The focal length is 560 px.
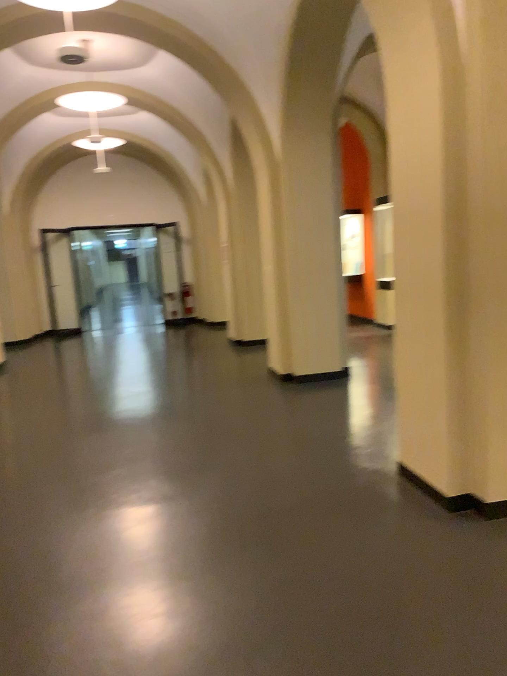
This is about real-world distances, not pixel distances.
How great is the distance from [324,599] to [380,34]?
2764 millimetres

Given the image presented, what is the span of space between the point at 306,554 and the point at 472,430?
1005 mm

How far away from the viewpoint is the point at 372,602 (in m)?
2.27

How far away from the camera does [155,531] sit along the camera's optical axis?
9.77 feet

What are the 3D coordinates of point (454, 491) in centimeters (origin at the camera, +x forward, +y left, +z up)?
(297, -107, -85)

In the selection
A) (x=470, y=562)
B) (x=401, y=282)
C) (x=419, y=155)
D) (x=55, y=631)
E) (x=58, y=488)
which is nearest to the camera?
(x=55, y=631)

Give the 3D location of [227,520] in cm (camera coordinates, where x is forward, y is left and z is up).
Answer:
(304, 14, -102)

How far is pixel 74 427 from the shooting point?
4844mm

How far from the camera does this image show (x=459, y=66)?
2709mm

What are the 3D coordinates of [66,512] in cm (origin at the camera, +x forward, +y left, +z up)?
(327, 108, -106)

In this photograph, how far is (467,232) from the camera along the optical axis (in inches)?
105

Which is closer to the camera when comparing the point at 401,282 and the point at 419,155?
the point at 419,155

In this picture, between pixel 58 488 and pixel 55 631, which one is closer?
pixel 55 631

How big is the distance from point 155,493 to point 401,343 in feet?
5.77

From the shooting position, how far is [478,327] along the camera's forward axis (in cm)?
263

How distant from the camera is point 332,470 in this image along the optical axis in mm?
3623

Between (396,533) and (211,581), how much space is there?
94 cm

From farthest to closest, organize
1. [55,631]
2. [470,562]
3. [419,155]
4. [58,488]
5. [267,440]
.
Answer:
[267,440] > [58,488] > [419,155] > [470,562] > [55,631]

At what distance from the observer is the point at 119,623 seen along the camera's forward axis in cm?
225

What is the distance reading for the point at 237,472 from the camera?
145 inches

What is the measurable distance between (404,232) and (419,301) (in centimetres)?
43

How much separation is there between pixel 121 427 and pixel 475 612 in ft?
10.8

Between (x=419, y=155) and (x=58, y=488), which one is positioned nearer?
(x=419, y=155)
